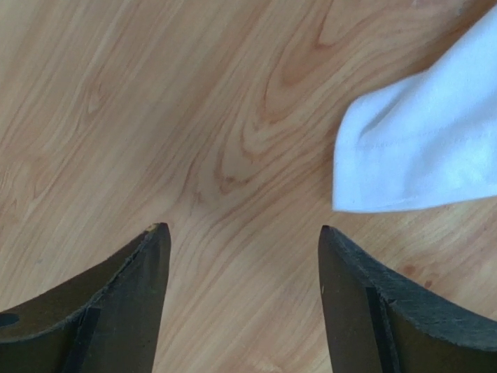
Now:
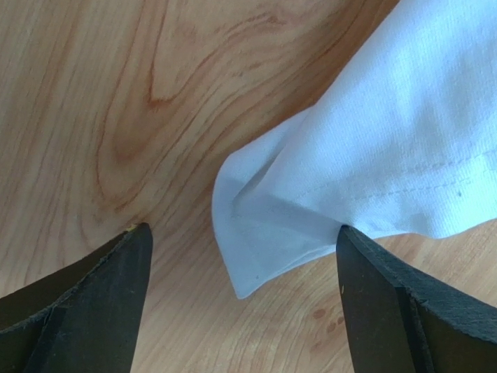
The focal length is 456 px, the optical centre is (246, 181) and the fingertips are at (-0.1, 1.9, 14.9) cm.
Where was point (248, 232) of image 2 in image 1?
[364, 163]
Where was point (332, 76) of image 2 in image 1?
[449, 45]
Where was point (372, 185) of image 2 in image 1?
[471, 127]
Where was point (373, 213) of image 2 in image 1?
[466, 158]
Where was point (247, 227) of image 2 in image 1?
[364, 158]
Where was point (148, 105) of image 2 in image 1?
[314, 47]
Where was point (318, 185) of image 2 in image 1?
[427, 130]
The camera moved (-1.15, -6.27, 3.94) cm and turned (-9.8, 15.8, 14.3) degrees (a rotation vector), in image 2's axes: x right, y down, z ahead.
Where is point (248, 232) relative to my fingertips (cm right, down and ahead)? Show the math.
In image 1: (364, 163)
Lens distortion: small
Without the rotation = (364, 163) rotated by (9.8, -15.8, -14.3) degrees = (220, 73)
Parallax in y = 73 - 232 = -159 px
Pixels from centre = 73 - 181 = -108 px
Depth = (focal length * move down - pixels from centre * move ahead) / parallax = (456 * (-6.27) - (-108) * 3.94) / (-159) = (-2859.12 - (-425.52)) / (-159) = -2433.6 / (-159) = 15.3 cm
Right of the camera = (x - centre x) * depth / focal length = (248 - 246) * 15.3 / 456 = 0.1 cm
Down from the camera = (y - centre y) * depth / focal length = (232 - 181) * 15.3 / 456 = 1.7 cm
From the fingertips = (right, down, depth) - fingertips = (0.1, 1.7, 15.3) - (-0.1, 1.9, 14.9) = (0.2, -0.2, 0.4) cm
Would the fingertips close on that exact spot? yes
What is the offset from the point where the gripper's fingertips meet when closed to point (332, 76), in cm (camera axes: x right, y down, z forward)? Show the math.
In image 1: (449, 45)
Lens distortion: small
Without the rotation = (449, 45) rotated by (9.8, -15.8, -14.3) degrees = (273, -64)
Parallax in y = -64 - 76 = -140 px
Pixels from centre = -64 - 181 = -245 px
Depth = (focal length * move down - pixels from centre * move ahead) / parallax = (456 * (-6.27) - (-245) * 3.94) / (-140) = (-2859.12 - (-965.3)) / (-140) = -1893.82 / (-140) = 13.5 cm
Right of the camera = (x - centre x) * depth / focal length = (332 - 246) * 13.5 / 456 = 2.5 cm
Down from the camera = (y - centre y) * depth / focal length = (76 - 181) * 13.5 / 456 = -3.1 cm
From the fingertips = (right, down, depth) - fingertips = (2.5, -3.1, 13.5) - (-0.1, 1.9, 14.9) = (2.6, -5.0, -1.4) cm
Would the fingertips close on that exact spot? no
